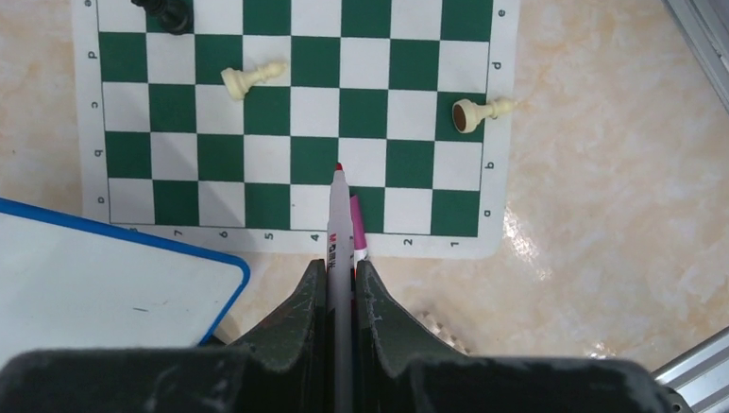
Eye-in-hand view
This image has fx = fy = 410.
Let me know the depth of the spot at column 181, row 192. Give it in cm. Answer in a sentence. The spot at column 181, row 192 has a depth from the camera of 32.3 cm.
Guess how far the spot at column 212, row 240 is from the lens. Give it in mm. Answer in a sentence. The spot at column 212, row 240 lies at roughly 329 mm from the camera.
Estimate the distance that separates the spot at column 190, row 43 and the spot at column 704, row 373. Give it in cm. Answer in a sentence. From the spot at column 190, row 43 to the spot at column 704, row 373 it is 49.7 cm.
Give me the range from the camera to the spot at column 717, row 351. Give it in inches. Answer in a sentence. In camera coordinates, the spot at column 717, row 351 has a depth of 13.4 in.
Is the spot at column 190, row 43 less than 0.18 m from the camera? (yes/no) No
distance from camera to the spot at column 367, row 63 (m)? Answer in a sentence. The distance between the lens and the spot at column 367, row 63 is 0.310 m.
